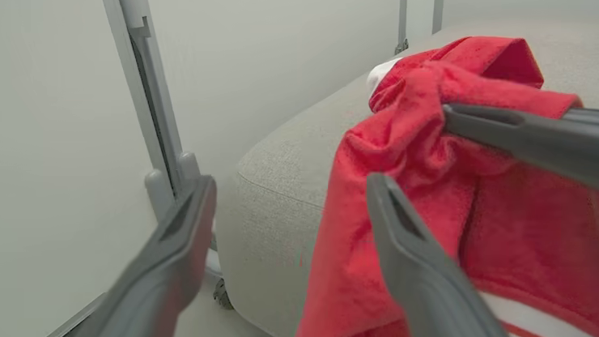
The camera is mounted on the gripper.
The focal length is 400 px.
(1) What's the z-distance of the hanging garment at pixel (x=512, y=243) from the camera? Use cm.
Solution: 15.8 centimeters
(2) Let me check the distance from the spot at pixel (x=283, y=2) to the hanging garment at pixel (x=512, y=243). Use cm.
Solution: 87.7 centimeters
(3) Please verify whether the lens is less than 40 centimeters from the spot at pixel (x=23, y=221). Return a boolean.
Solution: false
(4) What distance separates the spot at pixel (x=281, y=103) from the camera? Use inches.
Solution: 39.5 inches
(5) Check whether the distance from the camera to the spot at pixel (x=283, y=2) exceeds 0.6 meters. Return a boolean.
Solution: true
